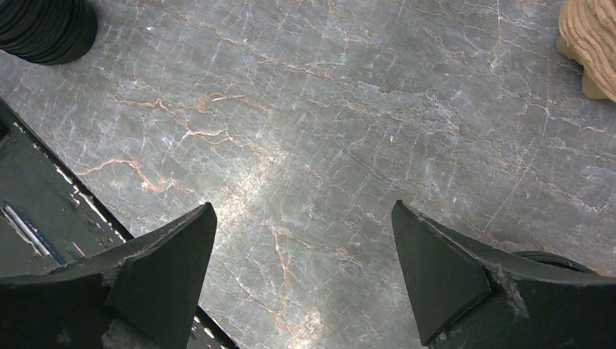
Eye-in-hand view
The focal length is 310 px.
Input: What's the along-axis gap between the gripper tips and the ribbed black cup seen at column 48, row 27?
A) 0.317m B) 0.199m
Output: B) 0.199m
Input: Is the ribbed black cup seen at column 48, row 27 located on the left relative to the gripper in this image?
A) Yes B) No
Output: A) Yes
